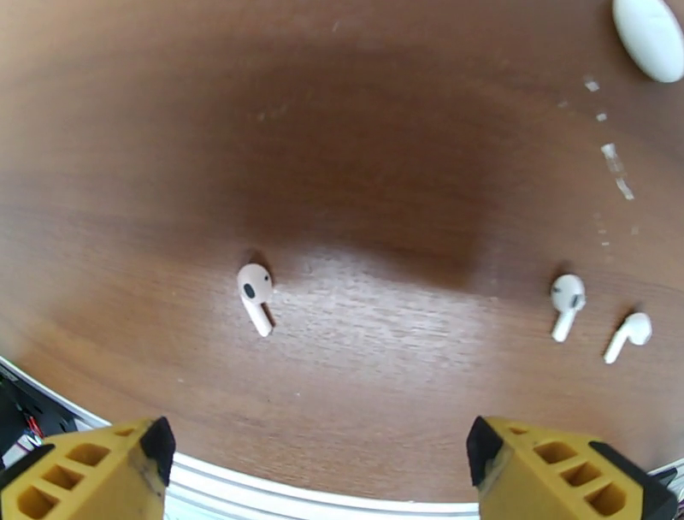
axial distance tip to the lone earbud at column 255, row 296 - 6 centimetres
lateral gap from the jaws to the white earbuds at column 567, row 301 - right by 10 centimetres
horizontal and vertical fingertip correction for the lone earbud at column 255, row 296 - left by 3 centimetres, up by 1 centimetre
